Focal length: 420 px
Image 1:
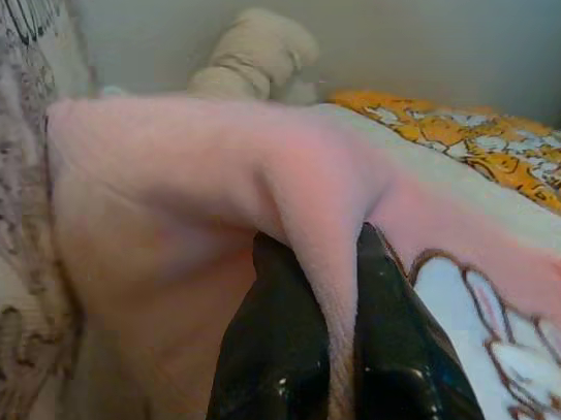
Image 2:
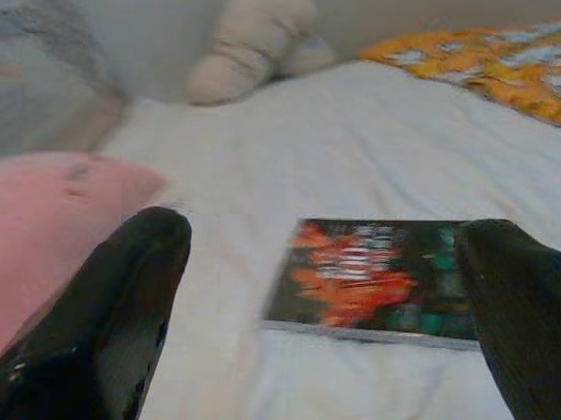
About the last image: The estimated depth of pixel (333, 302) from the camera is 35.7 cm.
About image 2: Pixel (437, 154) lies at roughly 58.5 cm from the camera.
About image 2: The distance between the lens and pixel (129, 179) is 46.5 cm.
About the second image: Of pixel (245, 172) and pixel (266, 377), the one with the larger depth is pixel (245, 172).
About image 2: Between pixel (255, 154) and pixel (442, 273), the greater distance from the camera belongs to pixel (255, 154).
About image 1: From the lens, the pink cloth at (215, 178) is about 10.2 cm away.
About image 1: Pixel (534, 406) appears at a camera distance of 9.4 cm.
